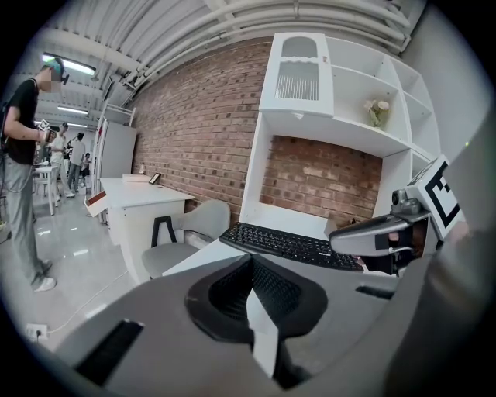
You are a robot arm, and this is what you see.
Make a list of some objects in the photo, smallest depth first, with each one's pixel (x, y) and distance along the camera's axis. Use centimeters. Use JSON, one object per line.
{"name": "black keyboard", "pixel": [243, 236], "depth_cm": 36.7}
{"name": "gray chair", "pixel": [211, 219], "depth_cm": 78.2}

